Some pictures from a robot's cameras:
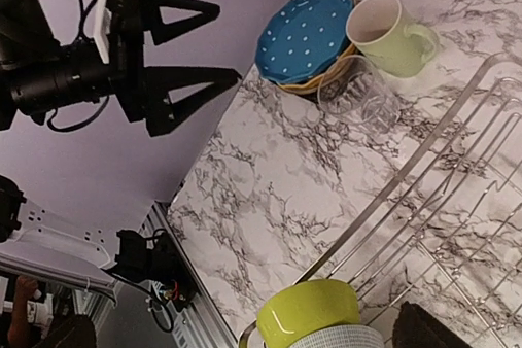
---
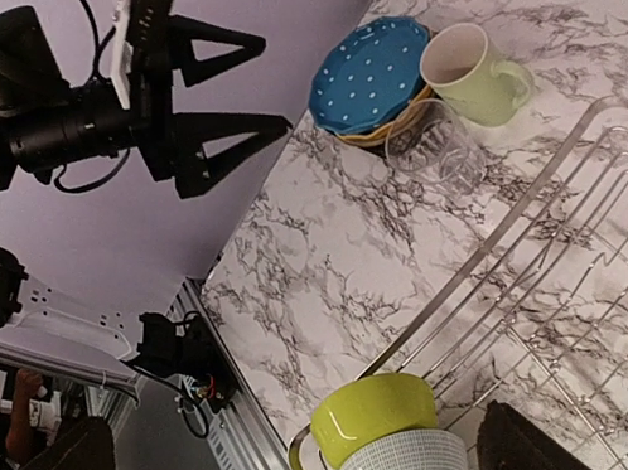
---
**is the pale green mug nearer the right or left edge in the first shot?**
Right.

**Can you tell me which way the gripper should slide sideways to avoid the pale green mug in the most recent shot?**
Left.

